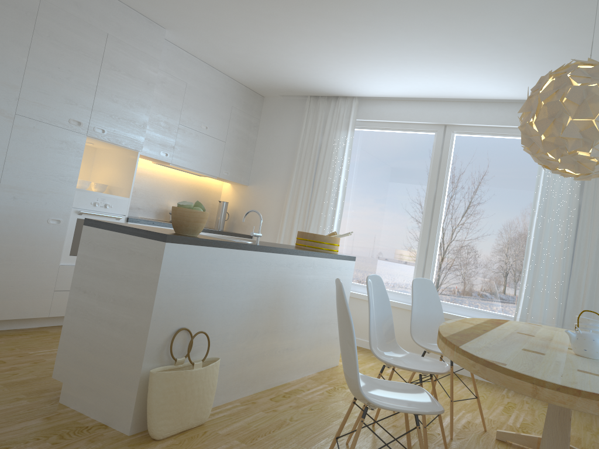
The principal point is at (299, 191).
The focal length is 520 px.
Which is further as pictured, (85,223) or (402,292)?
(402,292)

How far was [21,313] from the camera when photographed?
382cm

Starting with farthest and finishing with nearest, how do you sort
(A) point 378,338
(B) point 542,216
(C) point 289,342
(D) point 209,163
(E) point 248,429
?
(D) point 209,163 > (B) point 542,216 > (C) point 289,342 > (A) point 378,338 > (E) point 248,429

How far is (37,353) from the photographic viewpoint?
11.1ft

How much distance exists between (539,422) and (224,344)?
245 centimetres

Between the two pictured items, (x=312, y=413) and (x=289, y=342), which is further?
(x=289, y=342)

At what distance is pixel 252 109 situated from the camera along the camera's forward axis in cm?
641

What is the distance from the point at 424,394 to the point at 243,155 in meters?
4.48

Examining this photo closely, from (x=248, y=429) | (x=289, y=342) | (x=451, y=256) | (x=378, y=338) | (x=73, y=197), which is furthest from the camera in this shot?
(x=451, y=256)

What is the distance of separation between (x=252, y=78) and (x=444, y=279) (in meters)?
3.01

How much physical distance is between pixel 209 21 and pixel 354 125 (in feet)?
7.09

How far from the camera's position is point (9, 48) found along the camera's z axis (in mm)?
3532

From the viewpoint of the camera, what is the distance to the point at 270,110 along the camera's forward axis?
651 cm

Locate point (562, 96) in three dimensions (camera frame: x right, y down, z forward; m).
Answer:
(1.29, -0.47, 2.55)

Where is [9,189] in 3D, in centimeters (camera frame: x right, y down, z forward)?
(-204, -2, 364)

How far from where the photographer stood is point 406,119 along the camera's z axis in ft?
18.5

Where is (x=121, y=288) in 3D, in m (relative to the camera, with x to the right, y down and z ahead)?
(-0.88, 0.48, 2.57)

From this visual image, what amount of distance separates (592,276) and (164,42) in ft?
14.6

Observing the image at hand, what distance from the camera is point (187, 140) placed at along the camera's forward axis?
5.45m

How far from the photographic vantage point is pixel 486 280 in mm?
5081

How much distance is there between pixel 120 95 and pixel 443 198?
3298 mm

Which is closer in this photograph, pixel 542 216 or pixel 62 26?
pixel 62 26

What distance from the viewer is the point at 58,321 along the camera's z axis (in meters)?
4.20
